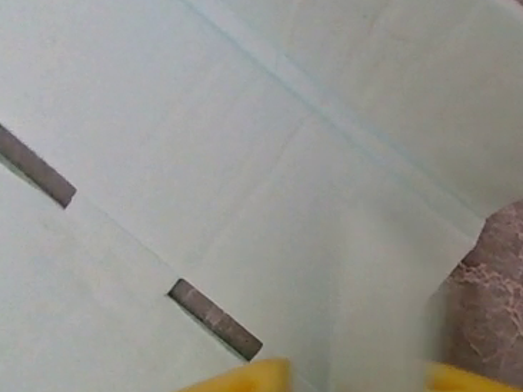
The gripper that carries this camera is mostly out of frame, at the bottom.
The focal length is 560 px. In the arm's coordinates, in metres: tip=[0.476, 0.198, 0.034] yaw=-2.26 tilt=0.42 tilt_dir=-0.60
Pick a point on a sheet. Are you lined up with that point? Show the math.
Sheet: pixel (162, 162)
Where the gripper would land: (341, 358)
Error right in the picture ≈ -0.033 m
Error up in the picture ≈ 0.037 m
Picture right, in the arm's axes = (cos(yaw), sin(yaw)) = (cos(-2.26), sin(-2.26)) = (-0.636, -0.772)
Picture up, in the arm's axes = (-sin(yaw), cos(yaw)) = (0.772, -0.636)
Move = error right × picture right + error up × picture up = -0.033 × (-0.636, -0.772) + 0.037 × (0.772, -0.636) = (0.050, 0.002) m
Target = tip + move = (0.476, 0.198) + (0.050, 0.002) = (0.526, 0.200) m
Length of the move = √(0.050² + 0.002²) = 0.050 m
Lined up (within 0.02 m)? 0.050 ≥ 0.02, so no
